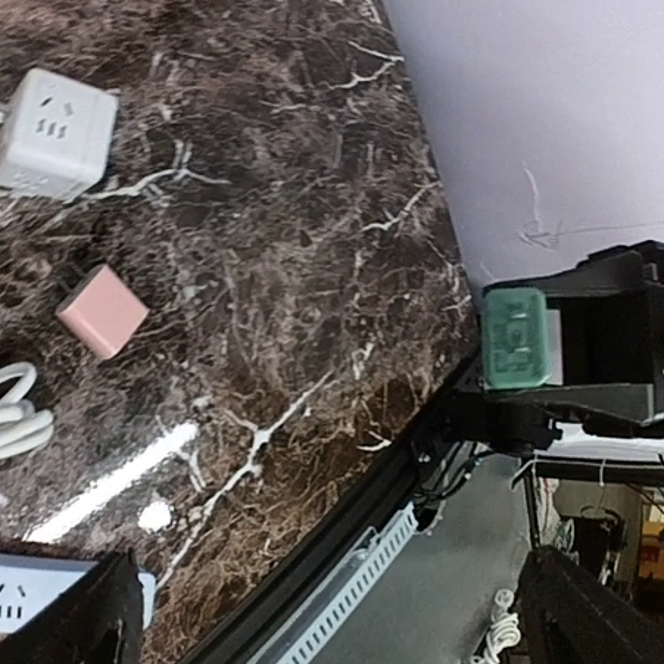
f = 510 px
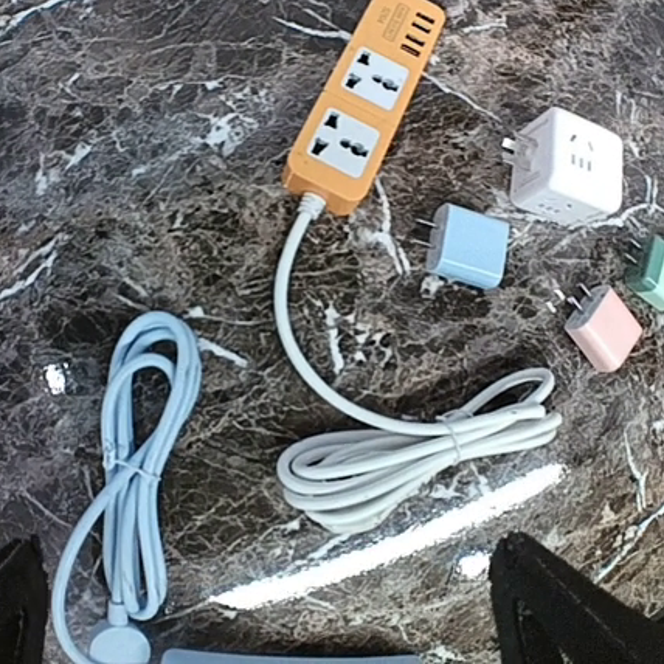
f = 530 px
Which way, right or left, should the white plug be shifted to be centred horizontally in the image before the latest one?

right

